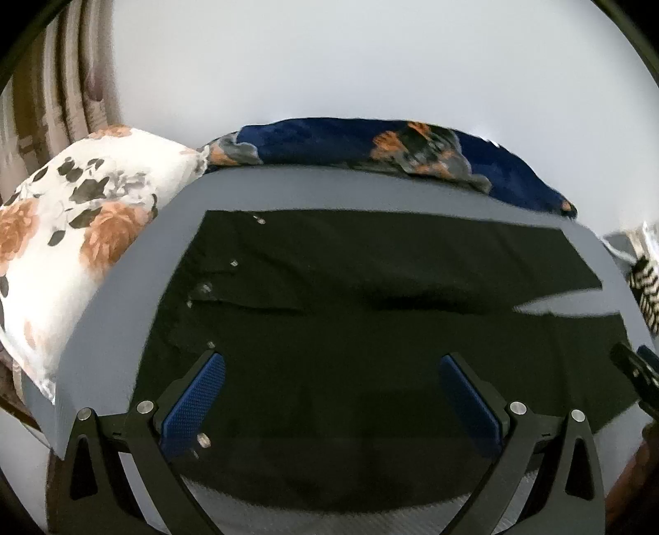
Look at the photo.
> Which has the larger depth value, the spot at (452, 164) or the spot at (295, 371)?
The spot at (452, 164) lies farther out.
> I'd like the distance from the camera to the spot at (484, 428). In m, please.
Estimated at 0.061 m.
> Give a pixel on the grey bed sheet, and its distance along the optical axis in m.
(124, 296), 0.276 m
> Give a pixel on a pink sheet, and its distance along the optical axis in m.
I don't see any pink sheet in this image.
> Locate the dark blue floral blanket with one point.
(371, 144)
